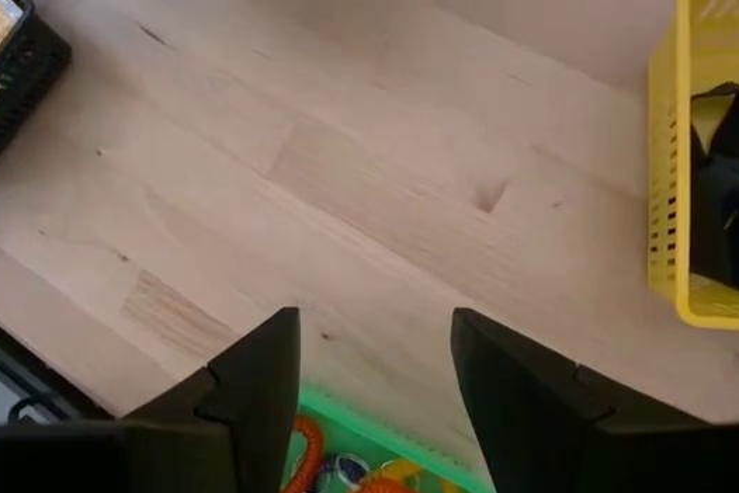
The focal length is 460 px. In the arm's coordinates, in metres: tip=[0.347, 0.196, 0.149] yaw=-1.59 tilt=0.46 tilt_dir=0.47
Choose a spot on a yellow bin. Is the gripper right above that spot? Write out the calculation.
Yellow bin: at (727, 41)
Spot straight below the gripper: (421, 293)
Error right in the picture ≈ 0.155 m
Error up in the picture ≈ 0.130 m
Picture right, in the arm's axes = (cos(yaw), sin(yaw)) = (cos(-1.59), sin(-1.59)) = (-0.019, -1.000)
Picture up, in the arm's axes = (-sin(yaw), cos(yaw)) = (1.000, -0.019)
Move = error right × picture right + error up × picture up = 0.155 × (-0.019, -1.000) + 0.130 × (1.000, -0.019) = (0.127, -0.157) m
Target = tip + move = (0.347, 0.196) + (0.127, -0.157) = (0.474, 0.039) m
Length of the move = √(0.127² + (-0.157)²) = 0.202 m
Lined up (within 0.02 m)? 0.202 ≥ 0.02, so no
